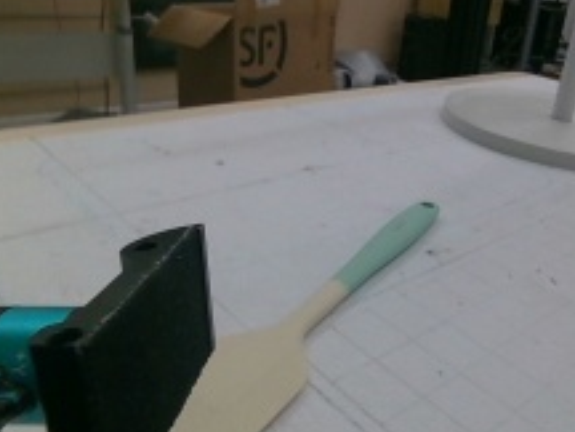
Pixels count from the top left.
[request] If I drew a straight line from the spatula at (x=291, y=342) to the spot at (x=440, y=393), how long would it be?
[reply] 2.1 in or so.
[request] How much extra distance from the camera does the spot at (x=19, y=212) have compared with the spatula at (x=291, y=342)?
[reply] About 3.4 in further away.
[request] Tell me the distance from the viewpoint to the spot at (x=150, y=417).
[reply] I'd estimate 3.1 in.
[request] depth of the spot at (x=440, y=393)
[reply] Estimated at 6.9 in.
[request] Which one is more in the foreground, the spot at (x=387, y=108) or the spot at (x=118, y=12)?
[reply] The spot at (x=387, y=108) is nearer the lens.
